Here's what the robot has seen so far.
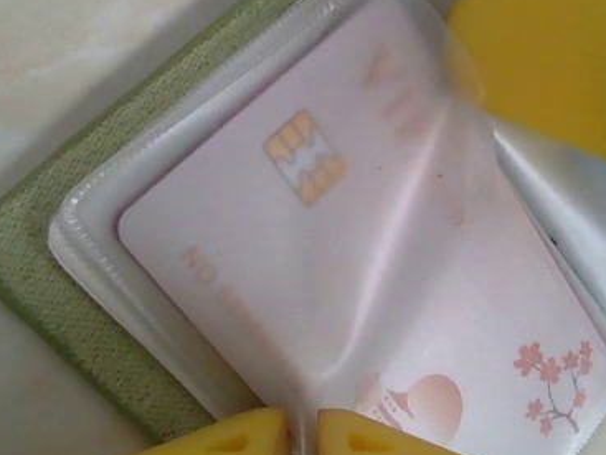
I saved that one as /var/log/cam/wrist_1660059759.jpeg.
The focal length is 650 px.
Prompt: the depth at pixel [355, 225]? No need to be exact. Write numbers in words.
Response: Four inches.

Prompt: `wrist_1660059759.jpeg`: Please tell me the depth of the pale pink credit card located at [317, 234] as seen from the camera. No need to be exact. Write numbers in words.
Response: Four inches.

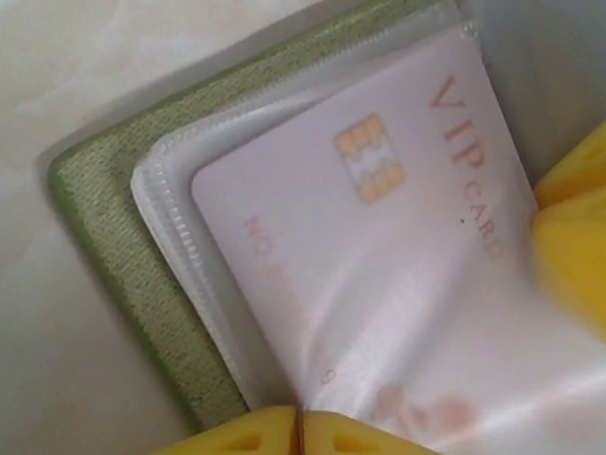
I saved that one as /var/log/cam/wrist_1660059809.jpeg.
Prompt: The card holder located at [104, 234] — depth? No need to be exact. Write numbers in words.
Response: Three inches.

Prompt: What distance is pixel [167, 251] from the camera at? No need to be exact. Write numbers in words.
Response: Three inches.

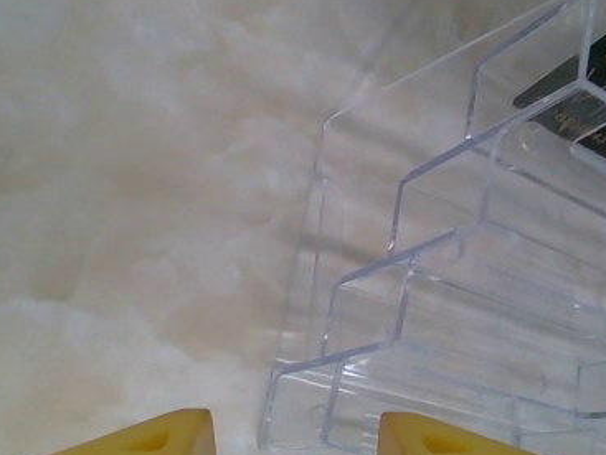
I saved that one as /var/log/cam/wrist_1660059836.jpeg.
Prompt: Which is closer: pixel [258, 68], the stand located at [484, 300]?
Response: Pixel [258, 68].

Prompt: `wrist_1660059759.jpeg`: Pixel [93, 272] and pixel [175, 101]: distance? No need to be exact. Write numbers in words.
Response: One inch.

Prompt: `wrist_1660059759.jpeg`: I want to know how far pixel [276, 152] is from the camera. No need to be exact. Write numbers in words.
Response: Four inches.

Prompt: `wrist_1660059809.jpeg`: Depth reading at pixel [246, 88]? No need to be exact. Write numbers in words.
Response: Four inches.

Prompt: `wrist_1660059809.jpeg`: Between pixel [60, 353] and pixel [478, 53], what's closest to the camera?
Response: Pixel [60, 353].

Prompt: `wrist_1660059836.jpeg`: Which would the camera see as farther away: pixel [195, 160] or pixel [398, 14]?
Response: Pixel [398, 14].

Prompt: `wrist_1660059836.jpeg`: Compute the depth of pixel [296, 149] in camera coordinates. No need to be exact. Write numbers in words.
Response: Eight inches.

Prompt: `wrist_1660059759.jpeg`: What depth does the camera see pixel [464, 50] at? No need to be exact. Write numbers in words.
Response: Four inches.

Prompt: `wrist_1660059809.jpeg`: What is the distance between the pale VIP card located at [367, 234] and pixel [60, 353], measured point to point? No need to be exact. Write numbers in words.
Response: Two inches.

